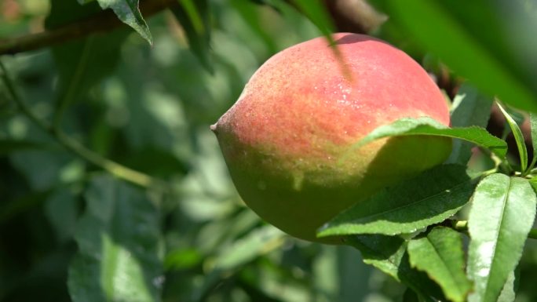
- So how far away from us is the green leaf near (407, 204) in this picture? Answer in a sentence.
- From where the picture was taken, the green leaf near (407, 204) is about 0.36 meters away.
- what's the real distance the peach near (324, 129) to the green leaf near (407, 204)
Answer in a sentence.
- The peach near (324, 129) and the green leaf near (407, 204) are 0.03 meters apart.
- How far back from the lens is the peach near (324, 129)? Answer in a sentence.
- From the lens, the peach near (324, 129) is about 0.36 meters away.
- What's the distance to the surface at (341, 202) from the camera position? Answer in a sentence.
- By my estimate, the surface at (341, 202) is 0.36 meters from the camera.
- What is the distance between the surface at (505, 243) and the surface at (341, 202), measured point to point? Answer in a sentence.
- The direct distance between the surface at (505, 243) and the surface at (341, 202) works out to 0.05 meters.
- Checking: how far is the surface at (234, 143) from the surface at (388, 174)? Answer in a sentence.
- Going straight from the surface at (234, 143) to the surface at (388, 174) covers 0.05 meters.
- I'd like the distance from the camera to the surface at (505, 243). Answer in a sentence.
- The surface at (505, 243) sits 0.34 meters from the camera.
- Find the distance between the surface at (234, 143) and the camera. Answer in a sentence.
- The camera sees the surface at (234, 143) at a depth of 0.38 meters.
